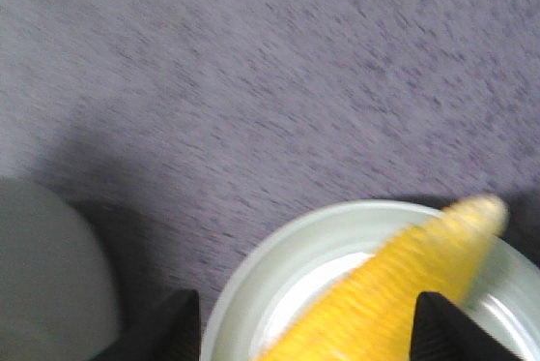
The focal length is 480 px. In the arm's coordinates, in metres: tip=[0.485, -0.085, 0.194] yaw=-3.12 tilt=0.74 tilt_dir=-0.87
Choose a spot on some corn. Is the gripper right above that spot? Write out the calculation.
Corn: pixel (346, 347)
Going straight down, the gripper lands at: (412, 316)
Error right in the picture ≈ -0.028 m
Error up in the picture ≈ -0.014 m
Picture right, in the arm's axes = (cos(yaw), sin(yaw)) = (cos(-3.12), sin(-3.12)) = (-1.000, -0.022)
Picture up, in the arm's axes = (-sin(yaw), cos(yaw)) = (0.022, -1.000)
Move = error right × picture right + error up × picture up = -0.028 × (-1.000, -0.022) + (-0.014) × (0.022, -1.000) = (0.028, 0.015) m
Target = tip + move = (0.485, -0.085) + (0.028, 0.015) = (0.513, -0.070) m
Distance to move = √(0.028² + 0.015²) = 0.032 m
Lined up (within 0.02 m)? 0.032 ≥ 0.02, so no
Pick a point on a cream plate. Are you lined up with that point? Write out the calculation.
Cream plate: pixel (514, 301)
Going straight down, the gripper lands at: (412, 316)
Error right in the picture ≈ 0.037 m
Error up in the picture ≈ 0.007 m
Picture right, in the arm's axes = (cos(yaw), sin(yaw)) = (cos(-3.12), sin(-3.12)) = (-1.000, -0.022)
Picture up, in the arm's axes = (-sin(yaw), cos(yaw)) = (0.022, -1.000)
Move = error right × picture right + error up × picture up = 0.037 × (-1.000, -0.022) + 0.007 × (0.022, -1.000) = (-0.037, -0.008) m
Target = tip + move = (0.485, -0.085) + (-0.037, -0.008) = (0.448, -0.093) m
Distance to move = √((-0.037)² + (-0.008)²) = 0.038 m
Lined up (within 0.02 m)? 0.038 ≥ 0.02, so no
